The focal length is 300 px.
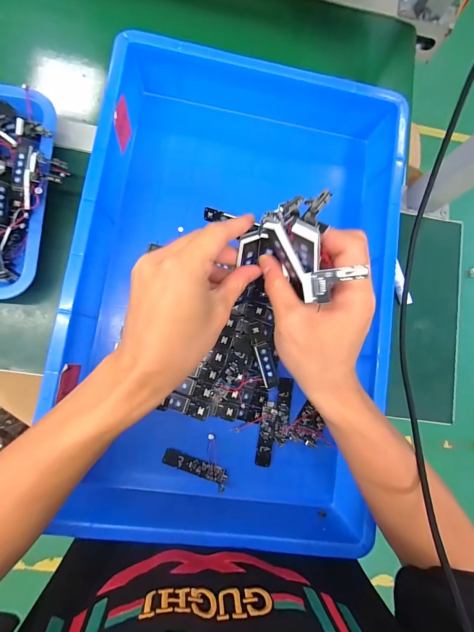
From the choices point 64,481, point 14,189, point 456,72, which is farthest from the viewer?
point 456,72

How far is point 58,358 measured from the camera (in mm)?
306

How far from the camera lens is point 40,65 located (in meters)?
0.730

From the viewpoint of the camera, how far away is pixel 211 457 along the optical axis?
371mm

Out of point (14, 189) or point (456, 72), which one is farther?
point (456, 72)

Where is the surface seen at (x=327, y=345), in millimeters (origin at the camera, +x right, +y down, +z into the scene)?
(63, 20, 207)

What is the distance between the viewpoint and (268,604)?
0.731 feet

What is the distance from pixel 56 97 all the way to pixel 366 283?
3.193 feet

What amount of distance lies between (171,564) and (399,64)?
2.621 feet

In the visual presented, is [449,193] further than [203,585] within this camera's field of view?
Yes

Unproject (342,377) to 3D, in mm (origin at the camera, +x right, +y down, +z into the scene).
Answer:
(80, 47, 226)

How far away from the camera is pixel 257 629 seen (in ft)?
0.669

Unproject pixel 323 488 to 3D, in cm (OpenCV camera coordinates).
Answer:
(11.2, 22.3, 38.6)

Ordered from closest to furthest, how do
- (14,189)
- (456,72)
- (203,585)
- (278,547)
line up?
(203,585)
(278,547)
(14,189)
(456,72)

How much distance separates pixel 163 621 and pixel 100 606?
0.059 meters

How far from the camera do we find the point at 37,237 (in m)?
0.358

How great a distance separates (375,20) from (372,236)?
44.1 cm

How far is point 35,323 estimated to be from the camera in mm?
375

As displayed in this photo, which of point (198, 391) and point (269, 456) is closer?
point (198, 391)

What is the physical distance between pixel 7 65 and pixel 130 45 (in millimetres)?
599

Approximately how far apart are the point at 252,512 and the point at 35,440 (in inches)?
11.90

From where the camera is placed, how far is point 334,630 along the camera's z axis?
0.211 m

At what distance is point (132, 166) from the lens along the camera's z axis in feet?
1.307
